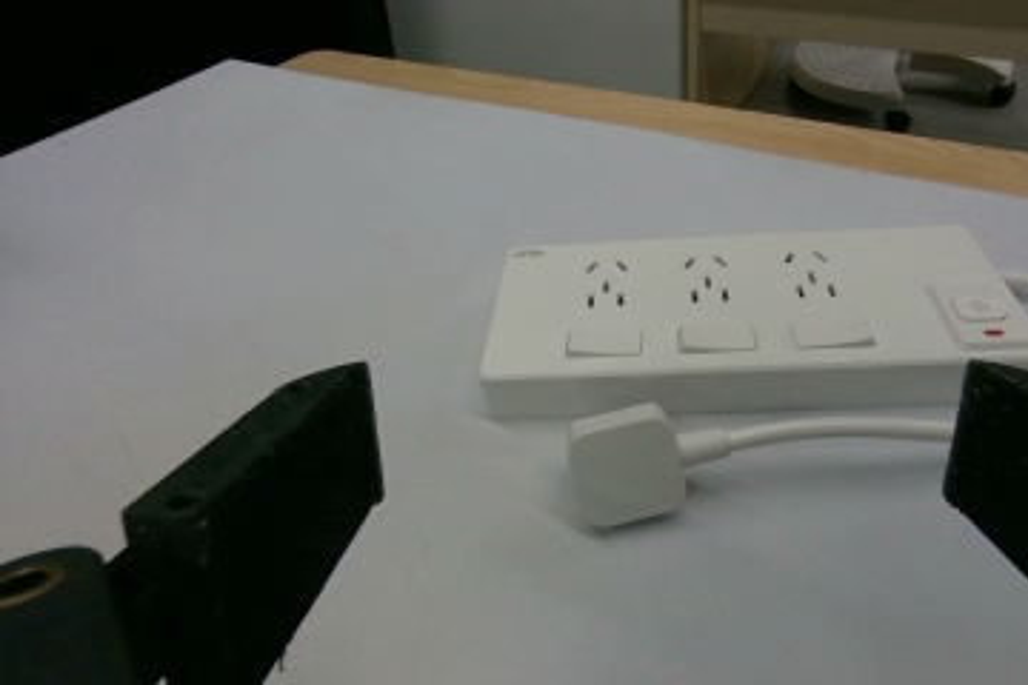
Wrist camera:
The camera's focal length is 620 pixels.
Question: how long is the power strip at 829,321
Answer: 20.9 centimetres.

